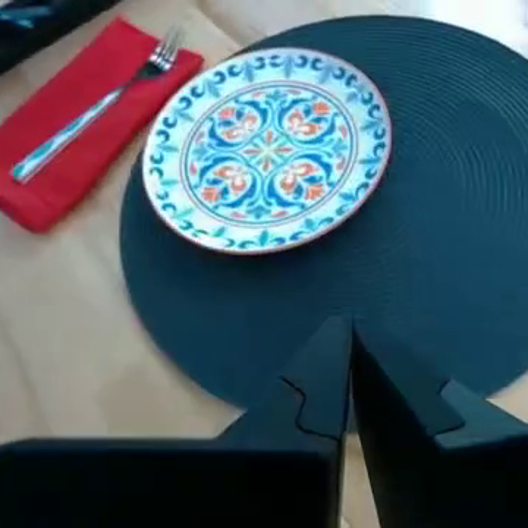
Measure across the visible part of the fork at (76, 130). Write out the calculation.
Real span: about 20.2 cm
Edge pixels: (18, 181), (179, 42)
Span in pixels = sqrt((179 - 18)^2 + (181 - 42)^2) = 213 px
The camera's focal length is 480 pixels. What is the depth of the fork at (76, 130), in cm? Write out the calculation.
Depth = focal length * real span / span in pixels = 480 * 20.2 / 213 = 45.5 cm
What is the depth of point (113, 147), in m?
0.420
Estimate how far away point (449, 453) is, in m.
0.053
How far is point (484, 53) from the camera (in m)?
0.421
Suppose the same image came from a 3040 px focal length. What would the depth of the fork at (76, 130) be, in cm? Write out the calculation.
Depth = focal length * real span / span in pixels = 3040 * 20.2 / 213 = 288.3 cm
